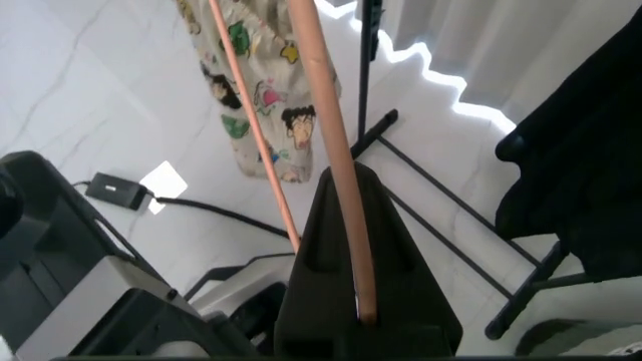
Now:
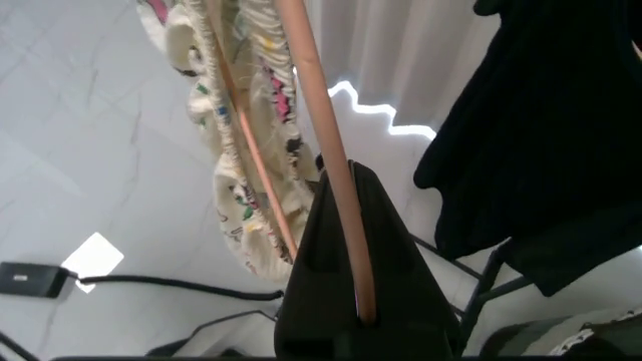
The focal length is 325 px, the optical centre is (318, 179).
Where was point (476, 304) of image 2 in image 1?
[528, 291]
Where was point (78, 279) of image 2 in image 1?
[154, 197]
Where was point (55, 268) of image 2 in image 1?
[137, 185]
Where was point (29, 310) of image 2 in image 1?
[115, 216]
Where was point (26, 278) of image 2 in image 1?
[115, 189]
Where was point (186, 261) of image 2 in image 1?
[246, 197]
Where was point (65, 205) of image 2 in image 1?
[147, 130]
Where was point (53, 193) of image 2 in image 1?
[138, 118]
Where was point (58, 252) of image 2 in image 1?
[138, 171]
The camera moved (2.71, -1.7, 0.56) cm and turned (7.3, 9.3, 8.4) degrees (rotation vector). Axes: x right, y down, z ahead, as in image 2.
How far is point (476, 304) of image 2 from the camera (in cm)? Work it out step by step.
Match in image 1: (528, 291)
Lens distortion: small
With the camera's turn undone = (528, 291) rotated by (-7.3, -9.3, -8.4) degrees = (483, 299)
Parallax in x = 483 - 476 = 7 px, too small to triangulate
Estimated depth ≈ 101.0 cm
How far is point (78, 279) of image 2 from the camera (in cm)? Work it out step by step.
Match in image 1: (154, 197)
Lens distortion: small
With the camera's turn undone = (154, 197) rotated by (-7.3, -9.3, -8.4) degrees = (85, 274)
Parallax in x = 85 - 78 = 7 px, too small to triangulate
Estimated depth ≈ 105.5 cm
